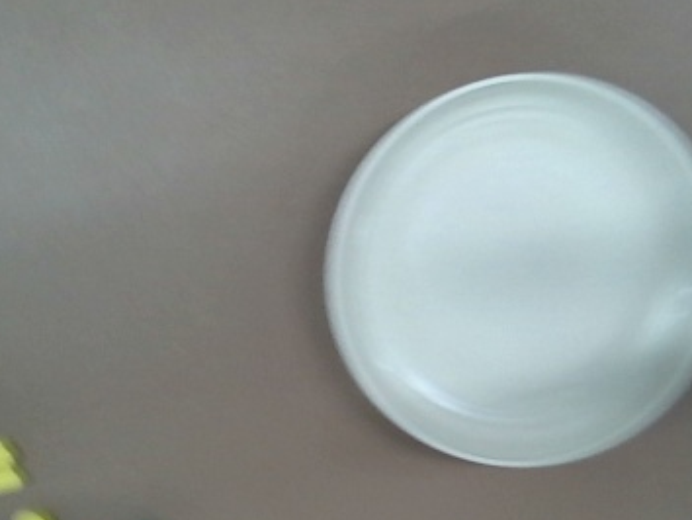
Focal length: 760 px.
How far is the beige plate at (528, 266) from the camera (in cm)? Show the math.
True size ≈ 20.1 cm
Edges: (528, 73), (528, 466)
Size in pixels = 466 - 73 = 393 px
Depth = focal length · true size / size in pixels = 760 · 20.1 / 393 = 38.9 cm
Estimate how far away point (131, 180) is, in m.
0.387
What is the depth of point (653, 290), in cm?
39.5
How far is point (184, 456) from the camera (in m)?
0.421
